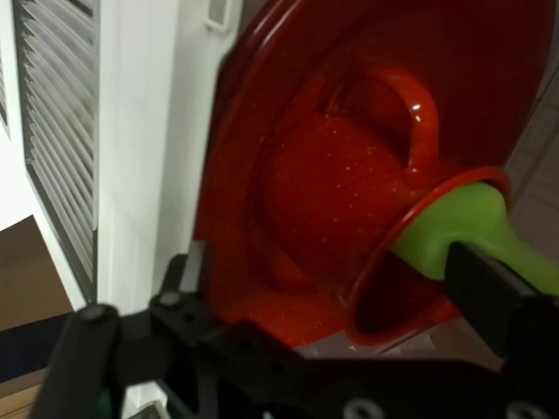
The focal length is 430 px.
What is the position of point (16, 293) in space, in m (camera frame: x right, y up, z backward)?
(-0.716, -0.228, -1.112)

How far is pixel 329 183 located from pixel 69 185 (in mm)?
180

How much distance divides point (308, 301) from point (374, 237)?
94 mm

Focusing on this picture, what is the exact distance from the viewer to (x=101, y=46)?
0.158 m

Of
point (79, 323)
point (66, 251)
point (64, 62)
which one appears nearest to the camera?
point (79, 323)

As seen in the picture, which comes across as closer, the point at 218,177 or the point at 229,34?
the point at 229,34

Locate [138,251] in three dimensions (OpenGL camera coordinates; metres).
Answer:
(-0.056, -0.017, -0.166)

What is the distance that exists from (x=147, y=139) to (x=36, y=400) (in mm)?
86

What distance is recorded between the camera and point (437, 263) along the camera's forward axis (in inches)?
6.48

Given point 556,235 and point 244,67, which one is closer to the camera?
point 244,67

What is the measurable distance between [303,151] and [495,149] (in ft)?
0.580

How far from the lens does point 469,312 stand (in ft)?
0.486

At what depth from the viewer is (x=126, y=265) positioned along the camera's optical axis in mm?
180

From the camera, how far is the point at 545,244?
13.13 inches

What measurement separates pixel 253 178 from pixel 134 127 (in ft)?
0.199

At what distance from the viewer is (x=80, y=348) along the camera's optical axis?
92 millimetres

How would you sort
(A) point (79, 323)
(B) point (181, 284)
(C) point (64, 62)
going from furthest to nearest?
(C) point (64, 62)
(B) point (181, 284)
(A) point (79, 323)

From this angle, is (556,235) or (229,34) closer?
(229,34)

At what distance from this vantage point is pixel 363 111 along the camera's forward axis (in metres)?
0.199

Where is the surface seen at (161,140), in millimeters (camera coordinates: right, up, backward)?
(-37, 22, -131)

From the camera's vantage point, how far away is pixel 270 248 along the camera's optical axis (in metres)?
0.218

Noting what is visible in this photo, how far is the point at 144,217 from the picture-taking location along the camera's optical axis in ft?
0.506

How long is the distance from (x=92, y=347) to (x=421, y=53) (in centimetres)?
20.6
